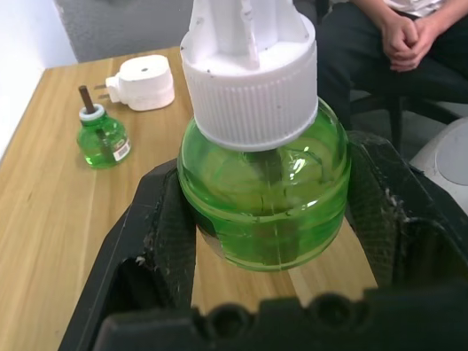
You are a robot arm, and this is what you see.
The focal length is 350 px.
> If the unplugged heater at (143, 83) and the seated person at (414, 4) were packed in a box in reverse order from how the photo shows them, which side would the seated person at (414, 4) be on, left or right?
left
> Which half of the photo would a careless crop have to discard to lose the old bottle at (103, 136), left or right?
left
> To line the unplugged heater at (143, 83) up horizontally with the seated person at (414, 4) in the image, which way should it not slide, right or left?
left
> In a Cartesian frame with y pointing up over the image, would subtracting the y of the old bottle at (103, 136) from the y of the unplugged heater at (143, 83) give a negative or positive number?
positive
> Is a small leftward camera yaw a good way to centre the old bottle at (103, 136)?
yes
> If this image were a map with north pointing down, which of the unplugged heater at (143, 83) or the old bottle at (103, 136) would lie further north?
the old bottle
